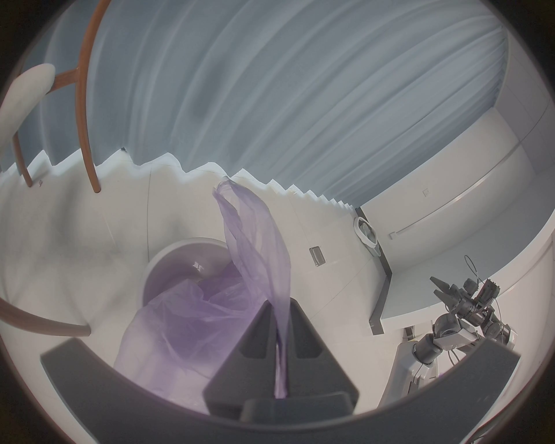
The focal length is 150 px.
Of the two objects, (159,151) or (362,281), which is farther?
(362,281)

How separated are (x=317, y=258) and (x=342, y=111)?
0.771 m

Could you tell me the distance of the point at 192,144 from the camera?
435mm

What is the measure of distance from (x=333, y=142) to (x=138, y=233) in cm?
91.1

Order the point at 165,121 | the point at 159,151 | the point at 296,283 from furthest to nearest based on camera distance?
1. the point at 296,283
2. the point at 159,151
3. the point at 165,121

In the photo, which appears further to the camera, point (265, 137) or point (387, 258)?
point (387, 258)

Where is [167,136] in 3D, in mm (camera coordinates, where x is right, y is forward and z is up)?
(-398, 422, 312)

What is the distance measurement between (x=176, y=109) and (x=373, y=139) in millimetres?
1014

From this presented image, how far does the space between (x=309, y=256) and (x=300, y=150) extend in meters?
0.572

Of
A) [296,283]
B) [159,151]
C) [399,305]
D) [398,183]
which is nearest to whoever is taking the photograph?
[159,151]

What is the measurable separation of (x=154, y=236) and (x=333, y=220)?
125.0 cm

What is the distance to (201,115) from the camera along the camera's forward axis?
1.189 feet

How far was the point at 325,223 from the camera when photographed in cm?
113.6

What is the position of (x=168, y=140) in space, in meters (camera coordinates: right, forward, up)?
(-0.403, 0.432, 0.304)

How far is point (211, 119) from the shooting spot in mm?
379

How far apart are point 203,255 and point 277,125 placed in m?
0.550

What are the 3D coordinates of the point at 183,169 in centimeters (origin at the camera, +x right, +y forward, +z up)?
(-37.3, 51.9, 20.9)

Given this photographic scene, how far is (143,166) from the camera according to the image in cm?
45.1

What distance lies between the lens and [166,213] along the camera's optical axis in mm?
456

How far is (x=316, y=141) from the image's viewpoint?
677 millimetres

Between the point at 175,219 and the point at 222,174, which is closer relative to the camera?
the point at 175,219

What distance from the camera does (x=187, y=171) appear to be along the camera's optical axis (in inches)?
21.68

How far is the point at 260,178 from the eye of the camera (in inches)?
31.18
